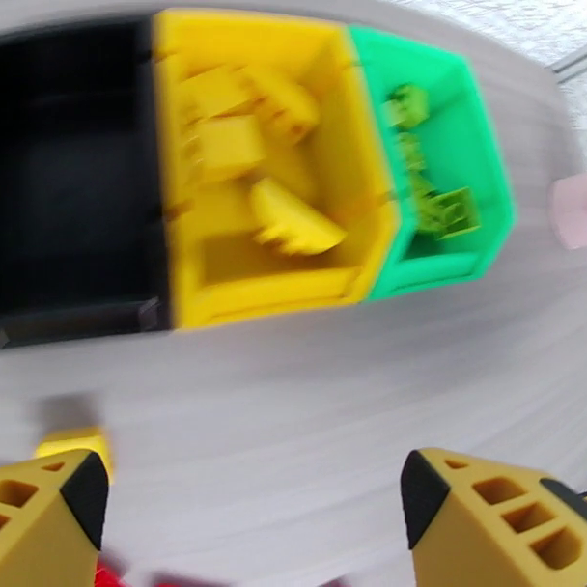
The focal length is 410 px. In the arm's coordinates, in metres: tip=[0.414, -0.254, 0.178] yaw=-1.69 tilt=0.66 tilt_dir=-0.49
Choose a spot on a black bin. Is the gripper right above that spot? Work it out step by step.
Black bin: pixel (55, 253)
Spot straight below the gripper: (170, 396)
Offset right in the image: about -0.076 m
Offset up in the image: about 0.089 m
Image right, in the arm's axes = (cos(yaw), sin(yaw)) = (cos(-1.69), sin(-1.69)) = (-0.119, -0.993)
Image up, in the arm's axes = (-sin(yaw), cos(yaw)) = (0.993, -0.119)
Move = offset right * image right + offset up * image up = -0.076 * (-0.119, -0.993) + 0.089 * (0.993, -0.119) = (0.097, 0.065) m
Target = tip + move = (0.414, -0.254) + (0.097, 0.065) = (0.511, -0.189) m
Distance to move = sqrt(0.097^2 + 0.065^2) = 0.117 m
Lined up (within 0.02 m)? 0.117 >= 0.02, so no
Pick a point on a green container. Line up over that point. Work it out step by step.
Green container: pixel (461, 152)
Spot straight below the gripper: (170, 396)
Offset right in the image: about 0.208 m
Offset up in the image: about 0.176 m
Image right, in the arm's axes = (cos(yaw), sin(yaw)) = (cos(-1.69), sin(-1.69)) = (-0.119, -0.993)
Image up, in the arm's axes = (-sin(yaw), cos(yaw)) = (0.993, -0.119)
Move = offset right * image right + offset up * image up = 0.208 * (-0.119, -0.993) + 0.176 * (0.993, -0.119) = (0.150, -0.227) m
Target = tip + move = (0.414, -0.254) + (0.150, -0.227) = (0.564, -0.481) m
Distance to move = sqrt(0.150^2 + (-0.227)^2) = 0.272 m
Lined up before the move (within 0.02 m)? 0.272 >= 0.02, so no
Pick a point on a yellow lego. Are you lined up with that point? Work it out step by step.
Yellow lego: pixel (90, 436)
Spot straight below the gripper: (170, 396)
Offset right in the image: about -0.051 m
Offset up in the image: about -0.022 m
Image right, in the arm's axes = (cos(yaw), sin(yaw)) = (cos(-1.69), sin(-1.69)) = (-0.119, -0.993)
Image up, in the arm's axes = (-sin(yaw), cos(yaw)) = (0.993, -0.119)
Move = offset right * image right + offset up * image up = -0.051 * (-0.119, -0.993) + (-0.022) * (0.993, -0.119) = (-0.016, 0.053) m
Target = tip + move = (0.414, -0.254) + (-0.016, 0.053) = (0.398, -0.201) m
Distance to move = sqrt((-0.016)^2 + 0.053^2) = 0.055 m
Lined up (within 0.02 m)? 0.055 >= 0.02, so no
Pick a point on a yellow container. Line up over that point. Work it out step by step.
Yellow container: pixel (219, 243)
Spot straight below the gripper: (170, 396)
Offset right in the image: about 0.030 m
Offset up in the image: about 0.098 m
Image right, in the arm's axes = (cos(yaw), sin(yaw)) = (cos(-1.69), sin(-1.69)) = (-0.119, -0.993)
Image up, in the arm's axes = (-sin(yaw), cos(yaw)) = (0.993, -0.119)
Move = offset right * image right + offset up * image up = 0.030 * (-0.119, -0.993) + 0.098 * (0.993, -0.119) = (0.094, -0.041) m
Target = tip + move = (0.414, -0.254) + (0.094, -0.041) = (0.508, -0.295) m
Distance to move = sqrt(0.094^2 + (-0.041)^2) = 0.103 m
Lined up before the move (within 0.02 m)? 0.103 >= 0.02, so no
